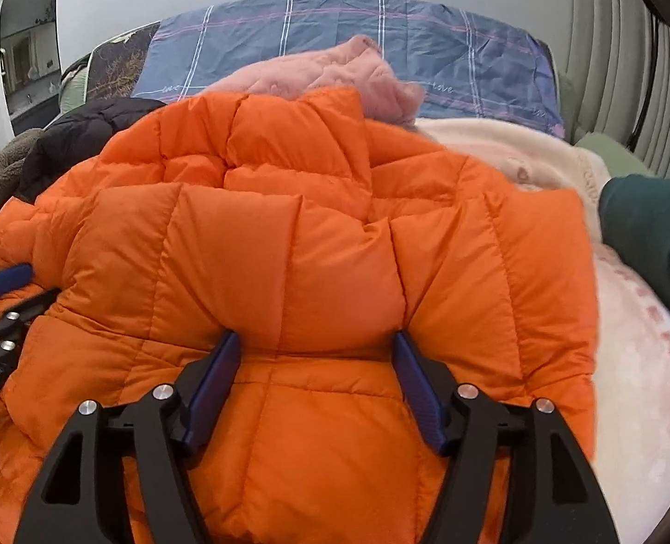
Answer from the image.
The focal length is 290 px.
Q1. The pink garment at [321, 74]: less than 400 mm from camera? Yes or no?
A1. Yes.

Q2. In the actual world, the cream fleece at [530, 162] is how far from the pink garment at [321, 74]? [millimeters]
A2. 426 mm.

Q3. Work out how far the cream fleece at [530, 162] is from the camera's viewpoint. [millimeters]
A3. 395 mm.

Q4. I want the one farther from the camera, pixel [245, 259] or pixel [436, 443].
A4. Pixel [245, 259].

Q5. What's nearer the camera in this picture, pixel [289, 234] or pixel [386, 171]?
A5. Pixel [289, 234].

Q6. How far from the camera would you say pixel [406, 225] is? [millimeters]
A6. 124 mm.

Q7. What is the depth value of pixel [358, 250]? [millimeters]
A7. 110 mm.

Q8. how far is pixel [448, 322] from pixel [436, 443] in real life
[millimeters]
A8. 51 mm.

